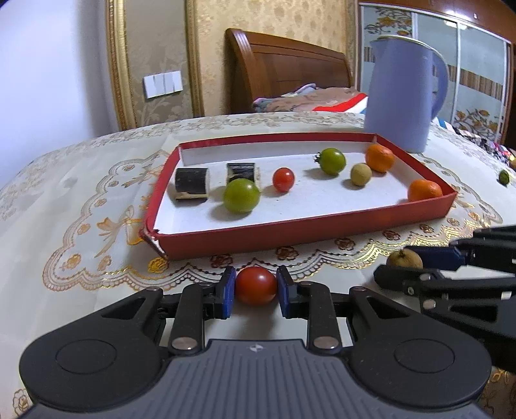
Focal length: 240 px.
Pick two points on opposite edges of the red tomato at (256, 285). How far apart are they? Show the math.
True span ≈ 2.4 cm
Opposite edges: (256, 266), (256, 306)
Span in the image = 306 - 266 = 40 px
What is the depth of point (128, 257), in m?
0.190
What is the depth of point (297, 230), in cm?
18.7
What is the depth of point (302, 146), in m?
0.348
